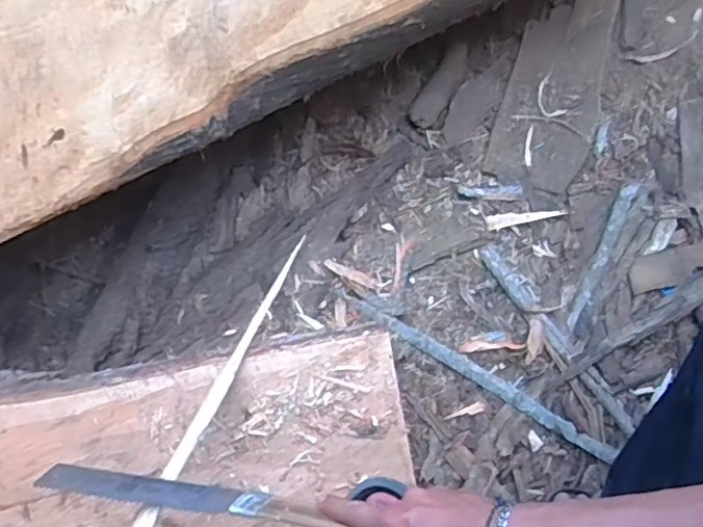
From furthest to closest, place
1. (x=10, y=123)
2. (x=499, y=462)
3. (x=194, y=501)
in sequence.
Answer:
(x=499, y=462), (x=10, y=123), (x=194, y=501)

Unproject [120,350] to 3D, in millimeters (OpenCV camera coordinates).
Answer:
(-307, 122, 920)

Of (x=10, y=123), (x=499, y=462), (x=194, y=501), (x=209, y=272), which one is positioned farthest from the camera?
(x=209, y=272)

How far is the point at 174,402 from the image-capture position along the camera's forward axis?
697 millimetres

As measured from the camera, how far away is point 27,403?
69.0 centimetres

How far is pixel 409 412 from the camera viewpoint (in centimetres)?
88.8

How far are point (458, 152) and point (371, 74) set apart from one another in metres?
0.185

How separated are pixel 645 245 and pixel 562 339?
0.190m

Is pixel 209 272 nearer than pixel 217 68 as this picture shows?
No

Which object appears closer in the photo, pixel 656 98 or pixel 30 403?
pixel 30 403

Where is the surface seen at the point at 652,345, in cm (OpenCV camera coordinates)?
(44.1, 11.9, 87.5)

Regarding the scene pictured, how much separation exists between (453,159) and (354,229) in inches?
7.51

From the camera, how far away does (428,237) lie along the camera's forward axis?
0.924m

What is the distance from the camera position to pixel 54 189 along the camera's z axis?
2.312 ft

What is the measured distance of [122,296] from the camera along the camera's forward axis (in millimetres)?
928

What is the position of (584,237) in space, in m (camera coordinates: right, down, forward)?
(0.348, -0.040, 0.916)

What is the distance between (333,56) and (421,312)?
0.364 m

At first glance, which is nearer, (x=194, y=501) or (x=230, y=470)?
(x=194, y=501)

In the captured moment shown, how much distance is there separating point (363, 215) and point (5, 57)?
44.6 cm

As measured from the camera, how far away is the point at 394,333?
904mm

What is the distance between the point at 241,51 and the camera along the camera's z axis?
713 mm

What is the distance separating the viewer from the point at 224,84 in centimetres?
71.9

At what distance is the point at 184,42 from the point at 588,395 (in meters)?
0.664
